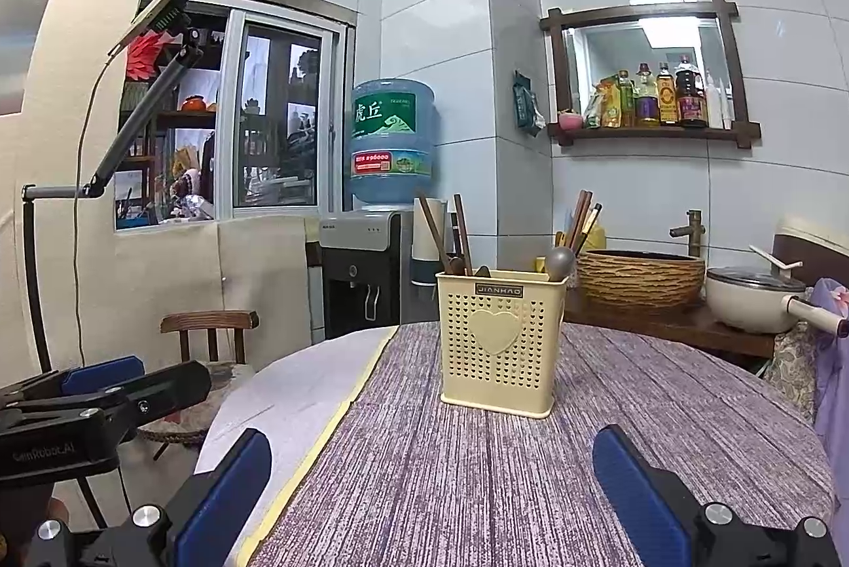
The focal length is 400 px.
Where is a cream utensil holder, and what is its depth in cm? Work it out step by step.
Position in the image: (500, 324)
Edges: (441, 335), (557, 347)
Size in the image = √((557 − 441)² + (347 − 335)²) = 117 px
Real size ≈ 13.2 cm
Depth = focal length × real size / size in the image = 400 × 13.2 / 117 = 45.1 cm
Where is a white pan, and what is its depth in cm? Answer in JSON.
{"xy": [743, 297], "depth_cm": 68.7}
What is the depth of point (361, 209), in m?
1.200
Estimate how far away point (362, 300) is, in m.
1.192
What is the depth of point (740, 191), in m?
0.968
